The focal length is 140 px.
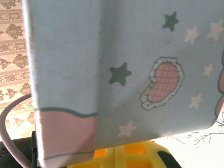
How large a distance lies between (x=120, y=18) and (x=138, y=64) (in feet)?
0.05

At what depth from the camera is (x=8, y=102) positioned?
0.63 metres

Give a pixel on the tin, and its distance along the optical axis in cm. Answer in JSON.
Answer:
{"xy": [140, 52], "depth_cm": 4.5}

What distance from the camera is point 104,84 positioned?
0.149ft

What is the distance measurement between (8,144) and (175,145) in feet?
0.57

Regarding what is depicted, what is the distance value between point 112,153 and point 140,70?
41 millimetres

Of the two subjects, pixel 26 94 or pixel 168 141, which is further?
pixel 26 94

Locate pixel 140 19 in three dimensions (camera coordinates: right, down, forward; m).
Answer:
(0.008, -0.020, 0.042)

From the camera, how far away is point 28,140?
0.676ft

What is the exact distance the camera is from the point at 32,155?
0.15 metres

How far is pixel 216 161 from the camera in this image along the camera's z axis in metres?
0.09

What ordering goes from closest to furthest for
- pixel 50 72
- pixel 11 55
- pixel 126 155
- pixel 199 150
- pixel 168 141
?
pixel 50 72, pixel 126 155, pixel 199 150, pixel 168 141, pixel 11 55

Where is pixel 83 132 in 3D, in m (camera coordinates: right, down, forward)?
(-0.011, 0.017, 0.048)

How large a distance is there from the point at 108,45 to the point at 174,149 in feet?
0.45

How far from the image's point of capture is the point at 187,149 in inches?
4.68

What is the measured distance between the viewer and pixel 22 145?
0.20 m

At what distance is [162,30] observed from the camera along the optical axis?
0.145ft

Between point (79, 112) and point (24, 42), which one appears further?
point (24, 42)
